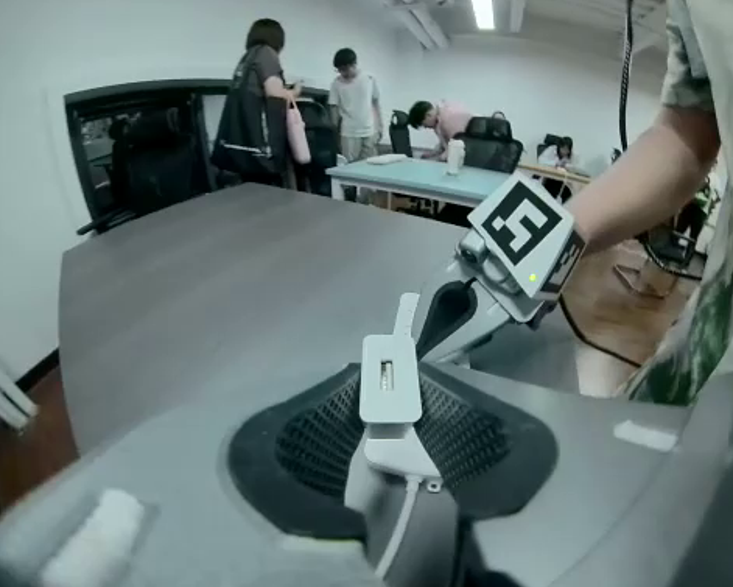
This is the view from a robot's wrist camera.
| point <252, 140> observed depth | 84.1 cm |
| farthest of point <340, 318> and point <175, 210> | point <175, 210> |
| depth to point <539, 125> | 234.4 cm |
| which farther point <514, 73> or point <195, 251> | point <514, 73> |
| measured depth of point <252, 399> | 23.4 cm |
